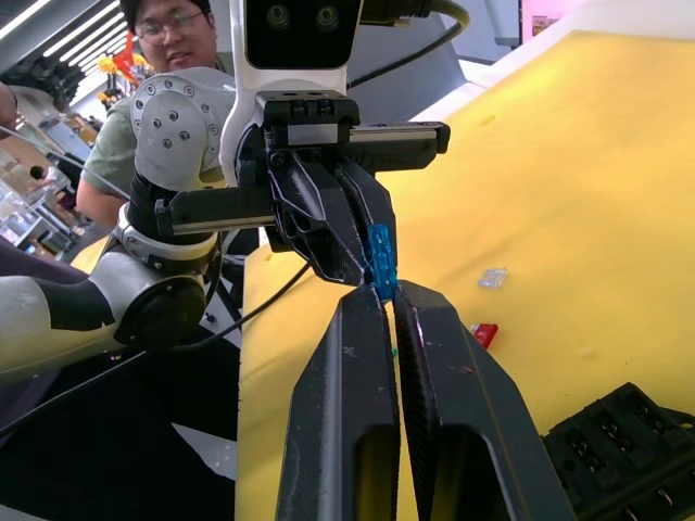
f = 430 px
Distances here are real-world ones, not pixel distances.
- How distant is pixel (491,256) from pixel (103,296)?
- 29.1 centimetres
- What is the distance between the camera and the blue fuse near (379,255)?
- 9.9 centimetres
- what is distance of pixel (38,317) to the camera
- 25.1 centimetres
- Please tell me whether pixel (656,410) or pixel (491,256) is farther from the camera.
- Pixel (491,256)
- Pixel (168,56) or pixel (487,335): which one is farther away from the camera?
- Pixel (168,56)
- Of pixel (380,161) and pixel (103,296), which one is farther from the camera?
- Pixel (103,296)
